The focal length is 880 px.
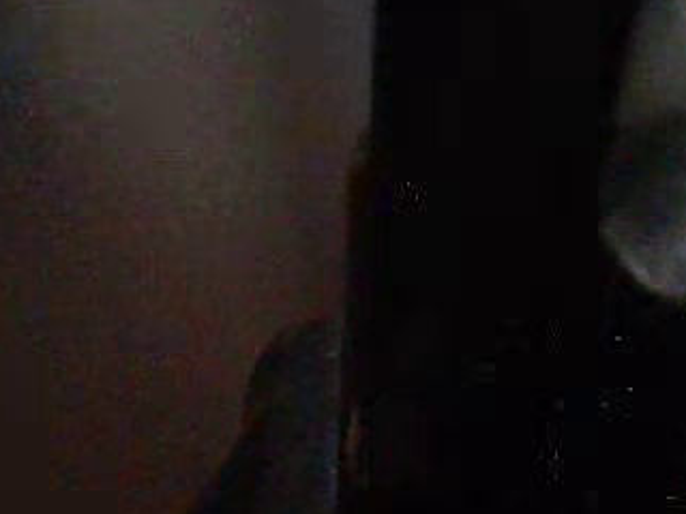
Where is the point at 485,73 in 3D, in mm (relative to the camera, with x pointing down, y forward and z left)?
(-11, 52, -8)

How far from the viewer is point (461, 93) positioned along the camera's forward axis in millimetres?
52

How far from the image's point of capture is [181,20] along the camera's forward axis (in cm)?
49.2

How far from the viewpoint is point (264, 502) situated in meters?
0.065

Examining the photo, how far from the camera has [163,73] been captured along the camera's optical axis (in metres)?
0.497

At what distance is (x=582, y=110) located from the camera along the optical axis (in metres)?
0.051

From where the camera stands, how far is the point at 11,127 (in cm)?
43.2

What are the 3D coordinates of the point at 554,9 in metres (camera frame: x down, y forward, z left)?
(-0.014, 0.051, -0.012)

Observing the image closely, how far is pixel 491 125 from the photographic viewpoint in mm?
52

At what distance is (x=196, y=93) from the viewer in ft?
1.719

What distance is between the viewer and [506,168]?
52mm
